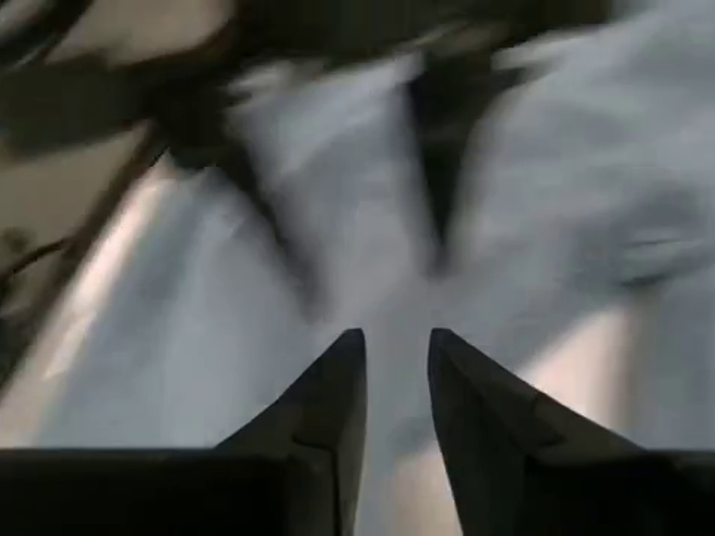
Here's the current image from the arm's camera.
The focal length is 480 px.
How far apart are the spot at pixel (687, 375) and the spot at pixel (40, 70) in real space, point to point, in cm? Around 23.7 cm, point to point.
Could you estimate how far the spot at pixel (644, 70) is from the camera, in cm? About 26.6 cm from the camera.
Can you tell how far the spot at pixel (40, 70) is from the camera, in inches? It's about 3.9 in away.
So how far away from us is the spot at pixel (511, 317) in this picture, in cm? The spot at pixel (511, 317) sits about 21.8 cm away.
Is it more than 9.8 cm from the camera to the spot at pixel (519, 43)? Yes
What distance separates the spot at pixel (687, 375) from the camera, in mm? Somewhere near 194 mm.
